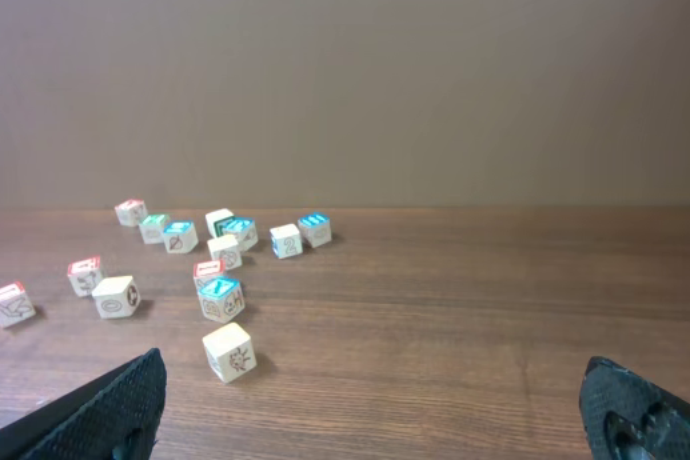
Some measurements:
Prompt: distance left right from fingers to the small wooden cube at (115,292)? Reply in plain English.
Response: It's 25.8 centimeters left.

Prompt: Advance the TCP 40 centimeters along its approach direction: would it remain short of the small wooden cube at (115,292)?
Response: nope

